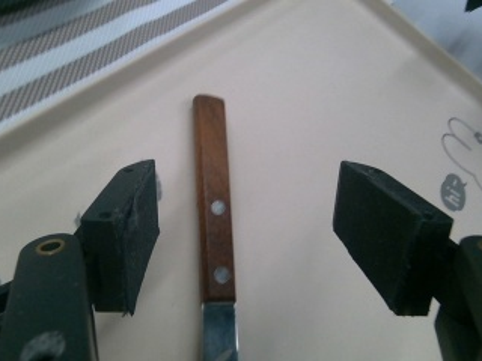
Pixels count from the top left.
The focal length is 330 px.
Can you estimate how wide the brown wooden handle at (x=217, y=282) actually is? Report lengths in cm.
~1.4 cm.
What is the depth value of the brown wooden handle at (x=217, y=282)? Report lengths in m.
~0.125 m.
